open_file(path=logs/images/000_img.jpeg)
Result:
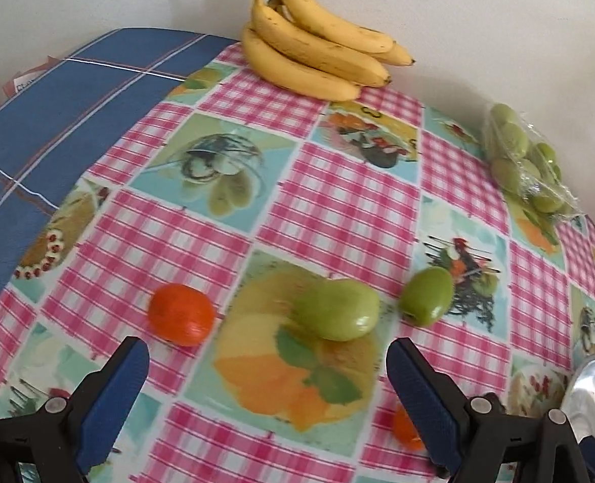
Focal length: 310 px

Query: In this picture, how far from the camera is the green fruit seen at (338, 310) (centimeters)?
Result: 17.9 cm
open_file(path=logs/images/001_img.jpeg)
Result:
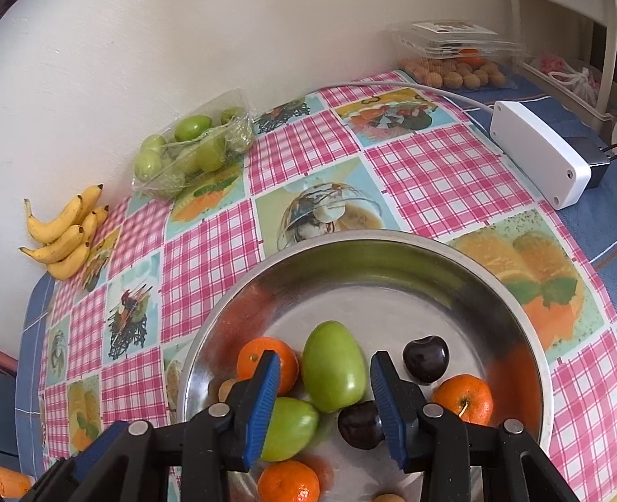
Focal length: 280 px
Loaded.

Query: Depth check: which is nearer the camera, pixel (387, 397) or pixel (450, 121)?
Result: pixel (387, 397)
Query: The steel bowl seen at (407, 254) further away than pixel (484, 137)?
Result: no
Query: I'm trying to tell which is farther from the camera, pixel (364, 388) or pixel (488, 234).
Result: pixel (488, 234)
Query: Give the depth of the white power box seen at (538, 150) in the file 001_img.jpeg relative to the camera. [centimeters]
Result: 16.9 cm
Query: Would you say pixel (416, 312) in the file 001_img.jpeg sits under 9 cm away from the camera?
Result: no
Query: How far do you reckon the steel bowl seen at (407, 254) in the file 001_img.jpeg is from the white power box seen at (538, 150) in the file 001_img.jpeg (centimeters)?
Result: 16.6 cm
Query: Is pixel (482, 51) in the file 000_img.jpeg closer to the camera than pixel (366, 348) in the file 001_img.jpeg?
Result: no
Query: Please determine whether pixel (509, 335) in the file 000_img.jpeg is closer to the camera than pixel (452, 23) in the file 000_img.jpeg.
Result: yes
